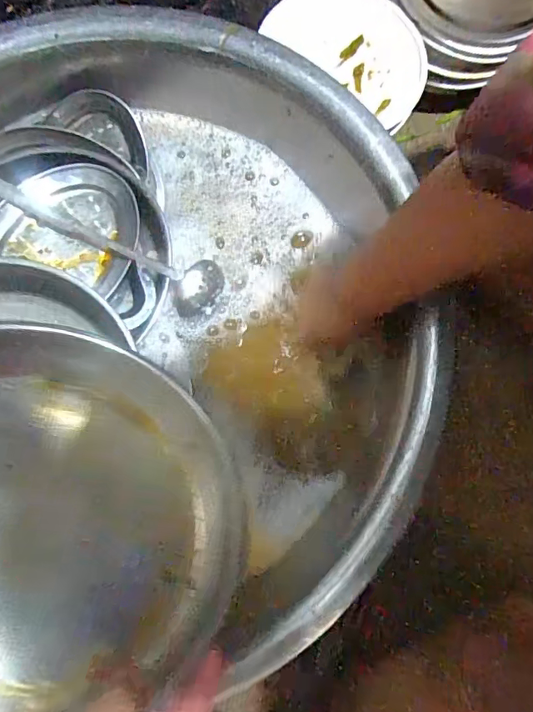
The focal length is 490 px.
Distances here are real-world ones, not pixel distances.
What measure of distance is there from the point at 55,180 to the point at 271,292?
0.270m

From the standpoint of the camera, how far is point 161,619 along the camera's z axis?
31.4cm

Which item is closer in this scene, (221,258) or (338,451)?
(338,451)

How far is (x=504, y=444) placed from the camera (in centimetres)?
39.3

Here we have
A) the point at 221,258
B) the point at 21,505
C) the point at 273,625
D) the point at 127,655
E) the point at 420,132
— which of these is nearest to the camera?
the point at 127,655

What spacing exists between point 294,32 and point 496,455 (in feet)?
1.801

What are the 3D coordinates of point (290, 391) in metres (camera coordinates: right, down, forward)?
(0.025, 0.038, 0.521)

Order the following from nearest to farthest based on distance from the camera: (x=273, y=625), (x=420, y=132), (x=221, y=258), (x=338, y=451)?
1. (x=273, y=625)
2. (x=338, y=451)
3. (x=221, y=258)
4. (x=420, y=132)

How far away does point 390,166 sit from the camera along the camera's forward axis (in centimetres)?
46.2

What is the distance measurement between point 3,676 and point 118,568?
0.280 ft

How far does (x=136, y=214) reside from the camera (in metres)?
0.545

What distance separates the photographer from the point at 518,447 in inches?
15.38

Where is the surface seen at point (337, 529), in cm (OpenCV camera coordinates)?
(6.7, 16.3, 46.4)

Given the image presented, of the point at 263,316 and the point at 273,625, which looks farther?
the point at 263,316

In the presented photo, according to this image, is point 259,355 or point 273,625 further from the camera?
point 259,355

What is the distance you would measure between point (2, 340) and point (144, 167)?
0.297 m

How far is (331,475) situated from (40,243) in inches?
15.84

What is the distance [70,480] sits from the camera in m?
0.353

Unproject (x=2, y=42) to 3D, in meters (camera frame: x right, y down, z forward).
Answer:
(-0.282, -0.333, 0.502)

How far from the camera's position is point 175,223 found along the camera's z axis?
559 mm

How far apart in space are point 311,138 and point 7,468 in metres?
0.433

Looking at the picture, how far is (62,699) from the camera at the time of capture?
0.864 feet

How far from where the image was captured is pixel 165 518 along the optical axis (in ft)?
1.183
